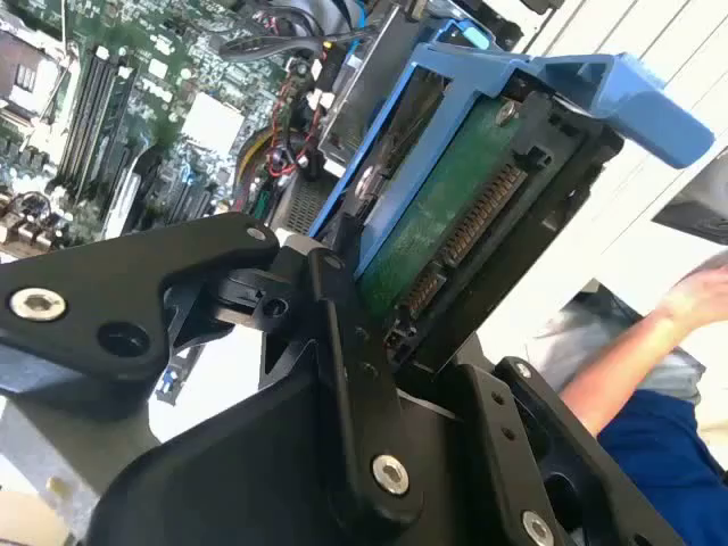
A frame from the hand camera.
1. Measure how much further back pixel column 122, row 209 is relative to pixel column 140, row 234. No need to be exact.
30 cm.
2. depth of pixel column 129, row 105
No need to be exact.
41 cm.
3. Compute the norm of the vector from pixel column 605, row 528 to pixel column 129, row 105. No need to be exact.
46 cm.
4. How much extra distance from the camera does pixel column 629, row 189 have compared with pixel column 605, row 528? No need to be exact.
39 cm.
